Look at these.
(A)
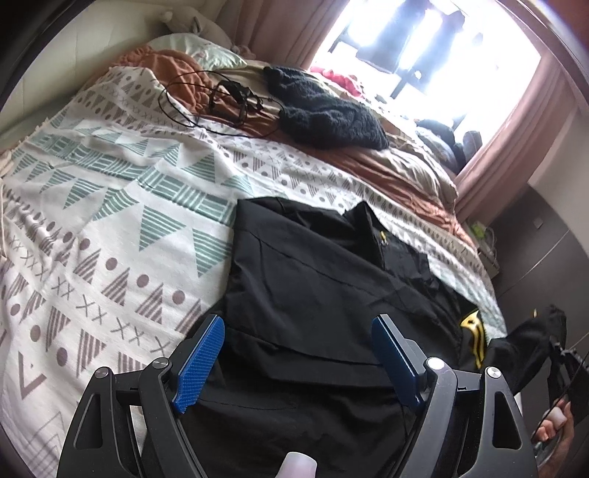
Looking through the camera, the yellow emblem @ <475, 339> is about 326 millimetres away.
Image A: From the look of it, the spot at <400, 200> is 677 millimetres from the camera.
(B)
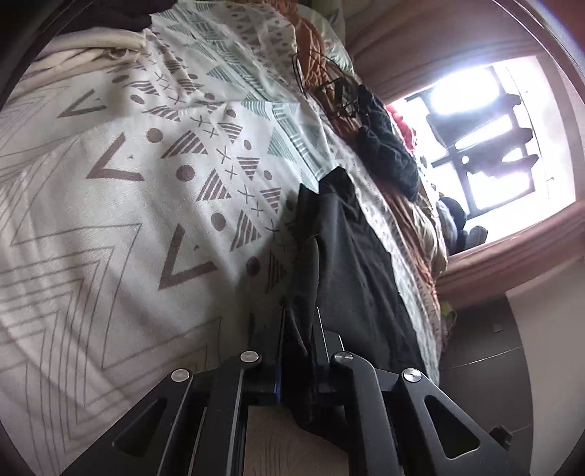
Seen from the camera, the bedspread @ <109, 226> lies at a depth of 92 millimetres.
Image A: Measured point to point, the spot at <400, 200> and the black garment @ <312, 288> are 561 millimetres apart.
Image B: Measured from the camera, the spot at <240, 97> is 254 millimetres away.
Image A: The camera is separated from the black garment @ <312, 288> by 278 millimetres.
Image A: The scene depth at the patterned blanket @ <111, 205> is 217 millimetres.
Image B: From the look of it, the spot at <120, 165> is 100 millimetres from the camera.
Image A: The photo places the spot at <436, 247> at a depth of 592 millimetres.
